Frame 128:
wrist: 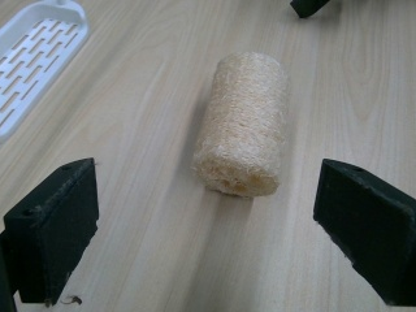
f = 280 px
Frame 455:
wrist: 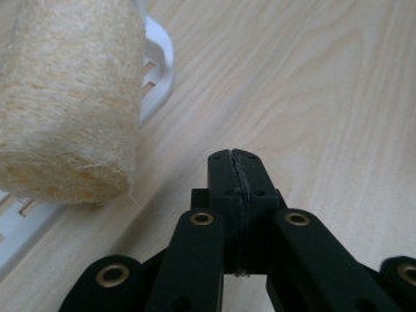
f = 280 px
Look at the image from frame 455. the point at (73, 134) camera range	9 cm
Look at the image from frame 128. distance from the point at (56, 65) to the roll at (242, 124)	17 cm
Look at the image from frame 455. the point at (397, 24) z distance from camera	19 cm
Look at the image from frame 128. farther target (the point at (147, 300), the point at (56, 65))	The point at (56, 65)
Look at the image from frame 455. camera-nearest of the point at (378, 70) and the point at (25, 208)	The point at (25, 208)
